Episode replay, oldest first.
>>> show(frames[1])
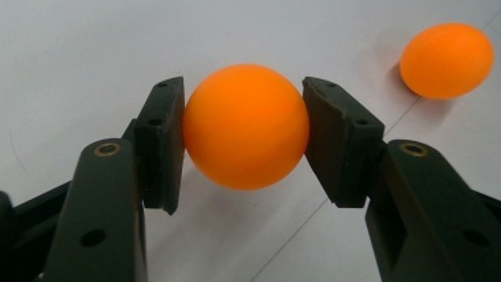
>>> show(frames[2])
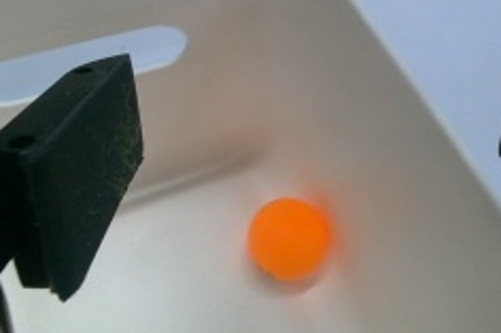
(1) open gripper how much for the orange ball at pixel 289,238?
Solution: 4.0 cm
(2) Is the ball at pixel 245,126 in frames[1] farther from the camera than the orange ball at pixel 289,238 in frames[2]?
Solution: nope
